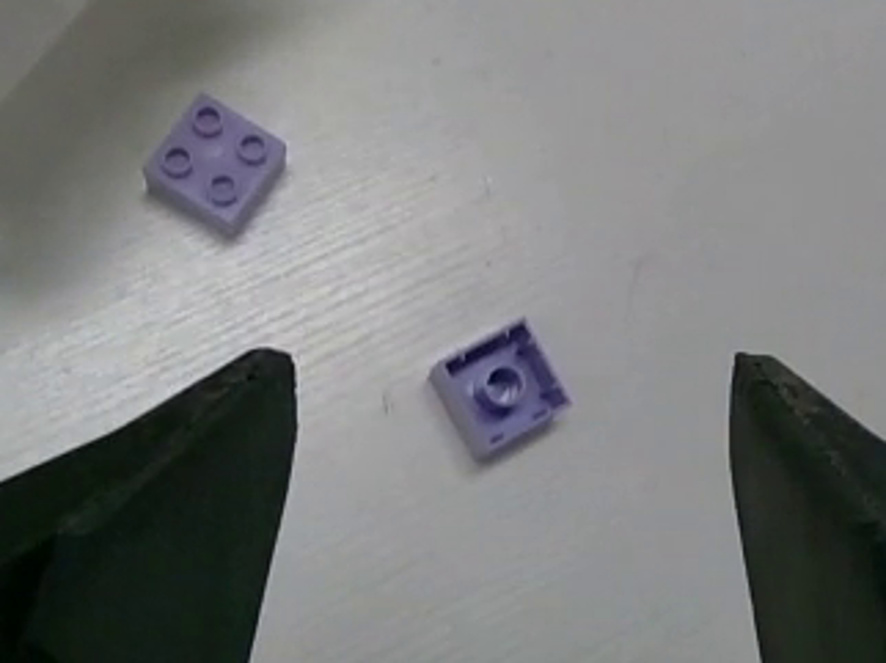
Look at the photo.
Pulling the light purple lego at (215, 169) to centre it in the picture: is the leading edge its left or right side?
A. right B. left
A
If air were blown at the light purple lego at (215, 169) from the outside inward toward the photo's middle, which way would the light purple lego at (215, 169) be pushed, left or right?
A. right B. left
A
